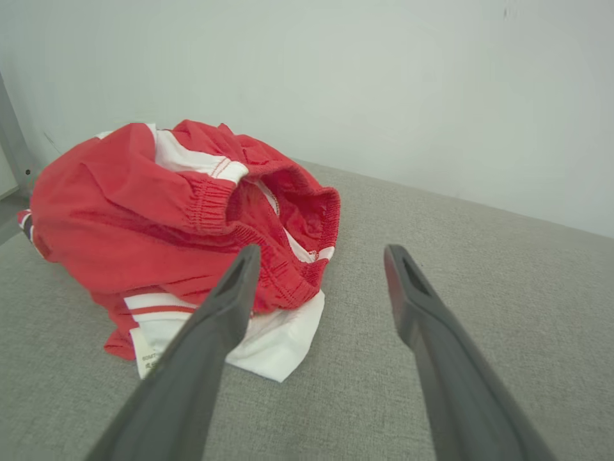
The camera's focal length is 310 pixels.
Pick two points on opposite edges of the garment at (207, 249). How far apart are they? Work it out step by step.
Actual span ≈ 21.5 cm
Edges: (34, 244), (333, 254)
Span in pixels = sqrt((333 - 34)^2 + (254 - 244)^2) = 299 px
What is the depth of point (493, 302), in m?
0.263
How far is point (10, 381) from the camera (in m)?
0.169
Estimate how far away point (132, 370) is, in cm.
18.0
